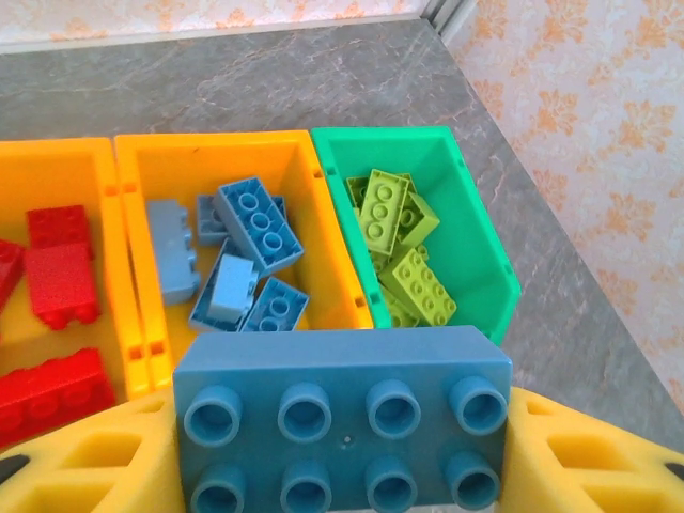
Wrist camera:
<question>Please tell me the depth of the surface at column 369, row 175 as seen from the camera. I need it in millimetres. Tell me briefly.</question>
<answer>Its depth is about 345 mm.</answer>
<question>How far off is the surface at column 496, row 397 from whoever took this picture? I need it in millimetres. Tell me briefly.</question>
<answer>About 75 mm.</answer>
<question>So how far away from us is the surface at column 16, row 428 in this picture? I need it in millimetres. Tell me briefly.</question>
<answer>Somewhere near 217 mm.</answer>
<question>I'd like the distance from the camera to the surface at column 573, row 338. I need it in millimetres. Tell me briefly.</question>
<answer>Close to 406 mm.</answer>
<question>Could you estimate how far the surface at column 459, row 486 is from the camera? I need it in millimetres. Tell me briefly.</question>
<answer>77 mm.</answer>
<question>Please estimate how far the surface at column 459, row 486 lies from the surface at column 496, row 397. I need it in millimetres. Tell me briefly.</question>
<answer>Around 18 mm, point to point.</answer>
